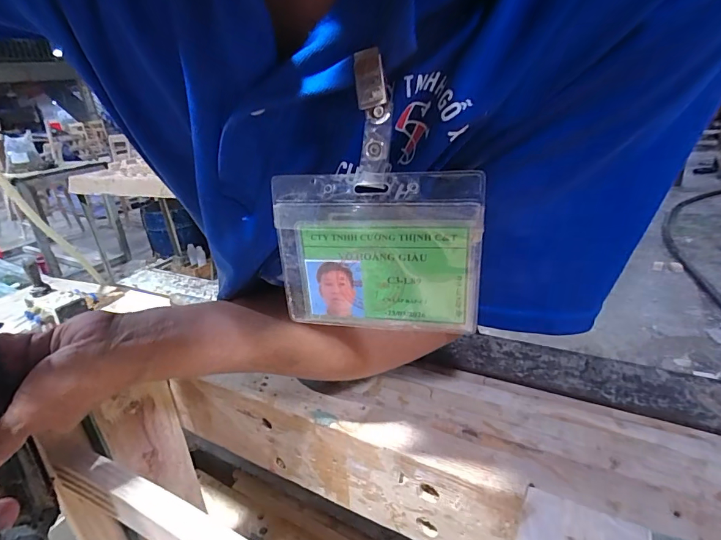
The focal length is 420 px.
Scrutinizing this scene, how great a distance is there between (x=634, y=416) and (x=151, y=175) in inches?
85.60

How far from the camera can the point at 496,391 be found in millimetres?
366

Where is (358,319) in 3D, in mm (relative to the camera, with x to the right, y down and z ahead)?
(-2, 27, 228)

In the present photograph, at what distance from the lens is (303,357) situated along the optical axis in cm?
30.1

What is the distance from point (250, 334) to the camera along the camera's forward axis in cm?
30.0

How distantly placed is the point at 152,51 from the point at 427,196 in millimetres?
159

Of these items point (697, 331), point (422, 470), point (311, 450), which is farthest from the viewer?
point (697, 331)

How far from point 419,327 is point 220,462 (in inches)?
28.21

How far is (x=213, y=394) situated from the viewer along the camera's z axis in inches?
16.10

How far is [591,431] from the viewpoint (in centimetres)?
31.7

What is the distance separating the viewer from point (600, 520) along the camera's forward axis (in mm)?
236

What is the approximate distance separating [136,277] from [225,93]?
60.6cm

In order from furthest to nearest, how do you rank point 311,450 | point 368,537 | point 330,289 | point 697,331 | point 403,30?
point 697,331 > point 368,537 > point 311,450 > point 330,289 > point 403,30

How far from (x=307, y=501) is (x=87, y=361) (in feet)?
1.736

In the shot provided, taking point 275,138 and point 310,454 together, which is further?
point 310,454

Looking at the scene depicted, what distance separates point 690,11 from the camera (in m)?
0.158

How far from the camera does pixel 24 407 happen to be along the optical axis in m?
0.267

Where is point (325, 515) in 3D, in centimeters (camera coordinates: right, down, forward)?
(-5.9, 39.8, 67.0)

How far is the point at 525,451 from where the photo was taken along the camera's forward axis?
30.3 centimetres

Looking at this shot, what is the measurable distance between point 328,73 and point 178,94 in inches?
3.83

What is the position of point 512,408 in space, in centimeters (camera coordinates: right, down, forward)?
(12.2, 11.3, 34.8)

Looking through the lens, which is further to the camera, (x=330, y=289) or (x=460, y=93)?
(x=330, y=289)

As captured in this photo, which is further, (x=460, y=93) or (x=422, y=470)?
(x=422, y=470)
